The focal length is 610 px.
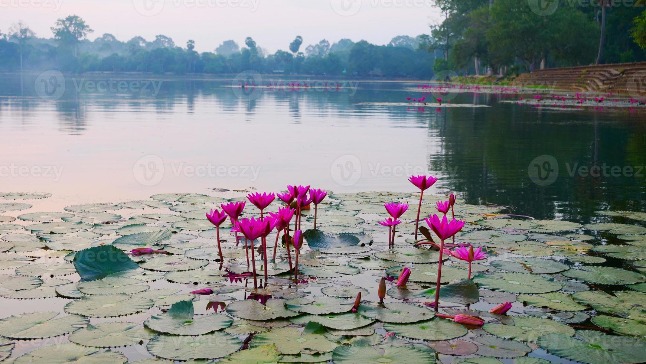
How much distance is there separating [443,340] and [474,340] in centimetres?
14

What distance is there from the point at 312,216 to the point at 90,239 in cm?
192

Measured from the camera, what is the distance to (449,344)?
2.73 metres

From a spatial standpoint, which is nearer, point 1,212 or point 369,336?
point 369,336

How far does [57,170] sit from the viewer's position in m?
7.77

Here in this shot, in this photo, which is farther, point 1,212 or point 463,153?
point 463,153

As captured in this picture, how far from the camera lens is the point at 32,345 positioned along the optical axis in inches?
104

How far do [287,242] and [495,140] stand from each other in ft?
30.5

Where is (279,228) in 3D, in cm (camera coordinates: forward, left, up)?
(357, 25, -28)

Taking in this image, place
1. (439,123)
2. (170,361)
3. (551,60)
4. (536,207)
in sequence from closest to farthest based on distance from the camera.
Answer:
(170,361) < (536,207) < (439,123) < (551,60)

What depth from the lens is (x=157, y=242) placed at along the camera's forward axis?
14.3ft

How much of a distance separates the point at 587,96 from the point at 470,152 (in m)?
24.9

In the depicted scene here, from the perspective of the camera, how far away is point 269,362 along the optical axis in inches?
97.8

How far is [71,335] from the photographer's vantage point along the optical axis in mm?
2734

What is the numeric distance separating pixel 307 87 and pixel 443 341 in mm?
48889

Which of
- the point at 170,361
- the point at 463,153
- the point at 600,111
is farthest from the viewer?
the point at 600,111

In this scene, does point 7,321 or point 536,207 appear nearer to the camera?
point 7,321

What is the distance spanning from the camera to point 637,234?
4848mm

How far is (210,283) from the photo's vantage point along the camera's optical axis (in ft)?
11.6

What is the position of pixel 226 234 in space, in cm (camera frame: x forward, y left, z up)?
(475, 75, -41)

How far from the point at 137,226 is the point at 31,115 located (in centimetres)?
1379

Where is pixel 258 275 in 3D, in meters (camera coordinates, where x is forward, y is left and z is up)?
(3.70, 0.39, -0.57)

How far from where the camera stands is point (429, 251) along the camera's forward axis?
4281 mm
